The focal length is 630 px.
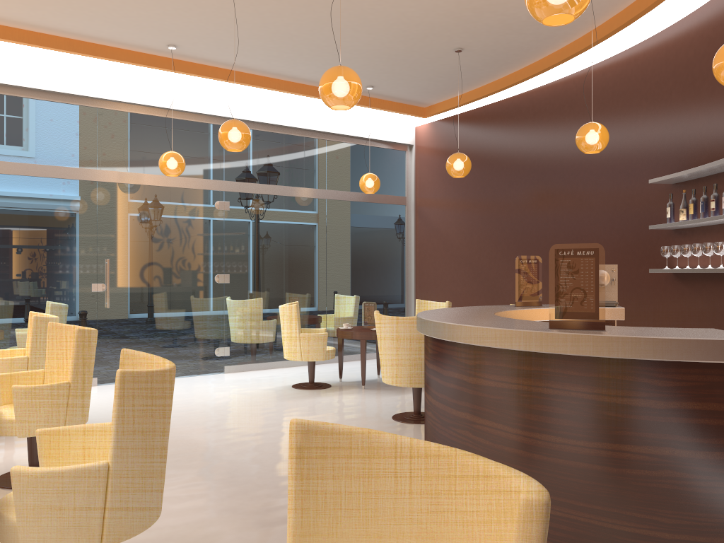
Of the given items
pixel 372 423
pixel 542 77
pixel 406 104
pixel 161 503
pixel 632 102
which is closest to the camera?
pixel 161 503

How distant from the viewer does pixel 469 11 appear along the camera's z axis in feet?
20.7

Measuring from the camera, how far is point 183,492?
3.93m

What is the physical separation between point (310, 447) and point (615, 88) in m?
6.68

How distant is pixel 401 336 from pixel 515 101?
177 inches

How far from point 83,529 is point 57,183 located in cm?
607

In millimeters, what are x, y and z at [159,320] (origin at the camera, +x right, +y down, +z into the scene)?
(-2613, 634, 8088)

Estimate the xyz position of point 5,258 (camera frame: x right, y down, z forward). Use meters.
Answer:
(-4.04, -0.15, 7.10)

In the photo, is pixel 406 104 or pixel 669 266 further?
pixel 406 104

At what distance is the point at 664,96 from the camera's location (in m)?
6.24

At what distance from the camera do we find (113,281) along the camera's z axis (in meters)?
7.77

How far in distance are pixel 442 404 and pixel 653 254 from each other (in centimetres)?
387

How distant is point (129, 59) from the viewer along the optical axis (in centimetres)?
737

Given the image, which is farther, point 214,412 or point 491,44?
point 491,44

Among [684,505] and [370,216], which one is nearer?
[684,505]

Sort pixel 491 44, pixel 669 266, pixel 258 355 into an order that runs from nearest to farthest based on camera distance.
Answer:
pixel 669 266 < pixel 491 44 < pixel 258 355

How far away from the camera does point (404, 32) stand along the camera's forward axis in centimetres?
685

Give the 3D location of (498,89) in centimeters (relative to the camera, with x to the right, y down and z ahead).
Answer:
(185, -247, 850)

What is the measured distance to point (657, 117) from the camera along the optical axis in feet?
20.8

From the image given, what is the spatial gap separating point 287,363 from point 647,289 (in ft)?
16.3

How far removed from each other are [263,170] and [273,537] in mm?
6413

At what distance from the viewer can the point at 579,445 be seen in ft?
9.40

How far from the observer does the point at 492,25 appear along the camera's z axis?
666 centimetres
